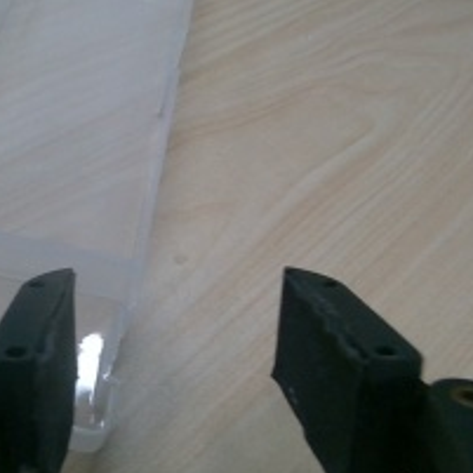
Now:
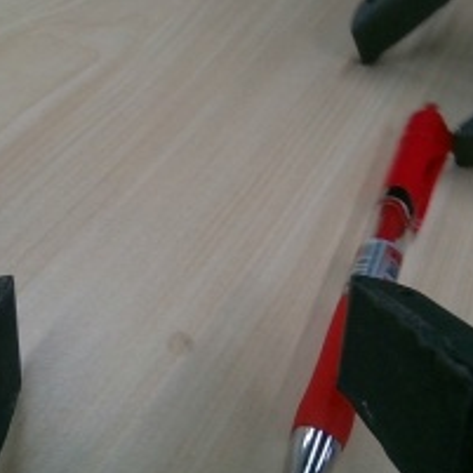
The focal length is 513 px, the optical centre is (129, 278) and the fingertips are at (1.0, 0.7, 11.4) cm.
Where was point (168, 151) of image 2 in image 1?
[439, 238]
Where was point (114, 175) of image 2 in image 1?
[390, 253]
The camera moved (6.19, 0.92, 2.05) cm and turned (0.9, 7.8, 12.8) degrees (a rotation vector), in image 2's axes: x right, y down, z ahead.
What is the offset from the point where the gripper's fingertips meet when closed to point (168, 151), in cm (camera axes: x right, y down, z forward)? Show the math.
Match in image 1: (439, 238)
Lens distortion: small
Without the rotation = (439, 238) rotated by (-0.9, -7.8, -12.8) degrees = (336, 193)
Shift in x = 336 - 168 = 168 px
Pixels from centre = 336 - 129 = 207 px
Depth = (focal length * move right - pixels from centre * move ahead) / shift = (513 * 6.19 - 207 * 2.05) / 168 = (3175.47 - 424.35) / 168 = 2751.12 / 168 = 16.4 cm
Right of the camera = (x - centre x) * depth / focal length = (168 - 129) * 16.4 / 513 = 1.2 cm
Down from the camera = (y - centre y) * depth / focal length = (151 - 278) * 16.4 / 513 = -4.1 cm
Offset = (right, down, depth) - fingertips = (1.2, -4.1, 16.4) - (1.0, 0.7, 11.4) = (0.2, -4.8, 5.0) cm
Between the fingers? no
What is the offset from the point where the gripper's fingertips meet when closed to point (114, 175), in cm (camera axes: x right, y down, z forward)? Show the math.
Match in image 1: (390, 253)
Lens distortion: small
Without the rotation = (390, 253) rotated by (-0.9, -7.8, -12.8) degrees = (297, 216)
Shift in x = 297 - 114 = 183 px
Pixels from centre = 297 - 129 = 168 px
Depth = (focal length * move right - pixels from centre * move ahead) / shift = (513 * 6.19 - 168 * 2.05) / 183 = (3175.47 - 344.4) / 183 = 2831.07 / 183 = 15.5 cm
Right of the camera = (x - centre x) * depth / focal length = (114 - 129) * 15.5 / 513 = -0.5 cm
Down from the camera = (y - centre y) * depth / focal length = (175 - 278) * 15.5 / 513 = -3.1 cm
Offset = (right, down, depth) - fingertips = (-0.5, -3.1, 15.5) - (1.0, 0.7, 11.4) = (-1.5, -3.8, 4.1) cm
Between the fingers? no
